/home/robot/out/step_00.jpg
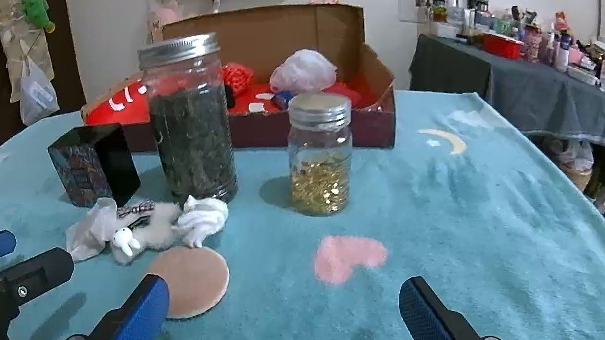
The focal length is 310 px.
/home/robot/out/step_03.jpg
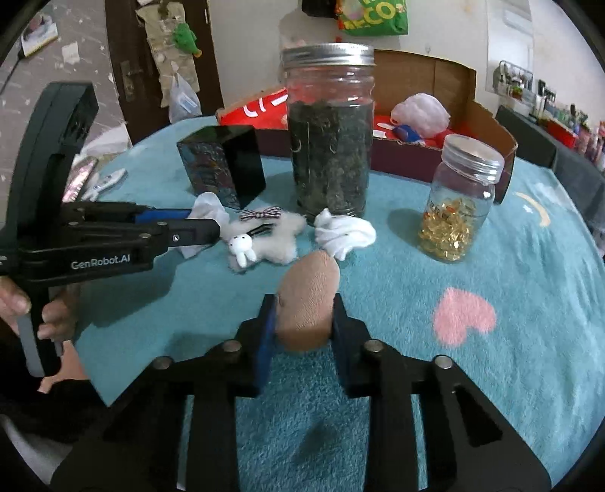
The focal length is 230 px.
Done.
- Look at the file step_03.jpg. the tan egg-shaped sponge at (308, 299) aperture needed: 0.028 m.
